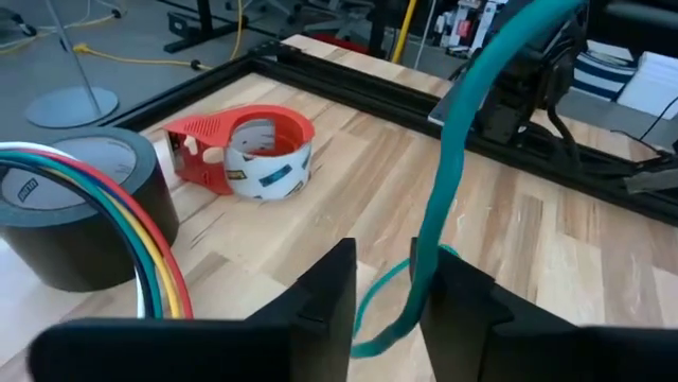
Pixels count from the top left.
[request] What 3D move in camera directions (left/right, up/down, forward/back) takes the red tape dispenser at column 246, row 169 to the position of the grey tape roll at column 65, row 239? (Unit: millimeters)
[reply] 86 millimeters to the left, 50 millimeters down, 94 millimeters back
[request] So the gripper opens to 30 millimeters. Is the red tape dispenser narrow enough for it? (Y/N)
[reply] N
